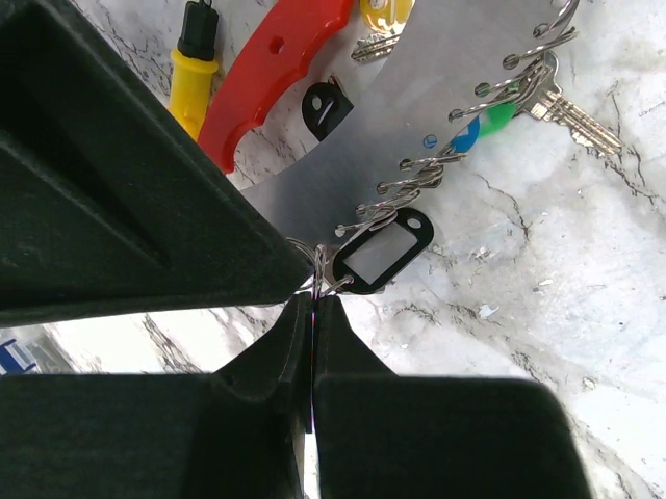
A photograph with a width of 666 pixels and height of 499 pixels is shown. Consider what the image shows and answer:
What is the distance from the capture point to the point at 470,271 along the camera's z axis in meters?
0.17

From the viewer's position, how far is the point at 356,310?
203mm

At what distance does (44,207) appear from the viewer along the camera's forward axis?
0.08m

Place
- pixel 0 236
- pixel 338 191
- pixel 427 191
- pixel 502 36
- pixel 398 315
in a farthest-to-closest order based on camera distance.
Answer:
1. pixel 398 315
2. pixel 427 191
3. pixel 338 191
4. pixel 502 36
5. pixel 0 236

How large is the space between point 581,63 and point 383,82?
6.9 cm

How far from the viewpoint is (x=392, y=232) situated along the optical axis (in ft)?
0.48

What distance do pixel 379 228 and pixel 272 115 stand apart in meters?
0.08

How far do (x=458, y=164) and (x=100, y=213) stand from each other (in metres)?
0.12

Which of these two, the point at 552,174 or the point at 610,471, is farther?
the point at 610,471

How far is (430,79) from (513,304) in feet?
0.34

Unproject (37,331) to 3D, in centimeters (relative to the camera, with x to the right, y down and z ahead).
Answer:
(-24.0, 6.2, 32.4)

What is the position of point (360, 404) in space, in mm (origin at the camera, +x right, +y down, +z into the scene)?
(2, 12, 32)

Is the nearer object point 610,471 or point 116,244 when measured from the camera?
point 116,244

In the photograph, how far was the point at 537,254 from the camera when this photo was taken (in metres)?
0.16

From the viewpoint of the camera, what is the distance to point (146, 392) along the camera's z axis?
0.109ft

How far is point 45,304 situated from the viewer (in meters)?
0.08

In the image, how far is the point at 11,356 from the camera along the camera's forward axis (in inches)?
11.64

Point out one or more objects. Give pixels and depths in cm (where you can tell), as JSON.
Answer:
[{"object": "red curved band", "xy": [264, 77]}, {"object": "yellow-handled screwdriver", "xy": [194, 70], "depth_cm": 16.8}, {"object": "bare silver key", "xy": [575, 116], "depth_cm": 13.8}, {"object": "green-and-blue headed key", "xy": [488, 120]}, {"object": "silvery-grey plate", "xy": [416, 114], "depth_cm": 11.8}, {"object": "black tag", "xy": [381, 252], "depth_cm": 14.8}]
